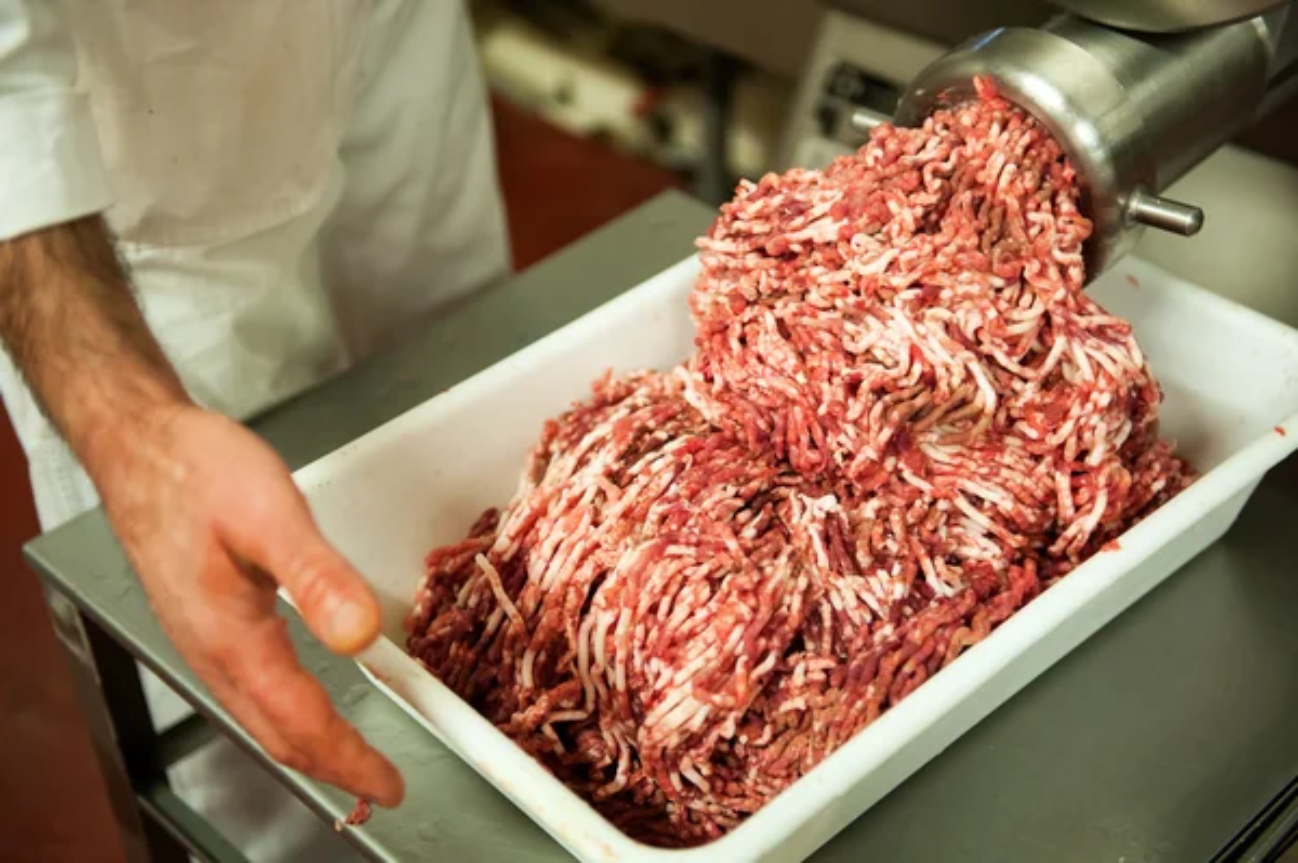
(1) Estimate the camera's range to the spot at pixel column 693, row 459. (in cm) No need to be exact.
Solution: approx. 105 cm
(2) How far from the camera would you say the pile of ground meat is in cm? No need to be exact.
Solution: approx. 105 cm
(3) depth of the spot at pixel column 998, row 360
(in cm) No need to be exact.
Solution: approx. 102 cm
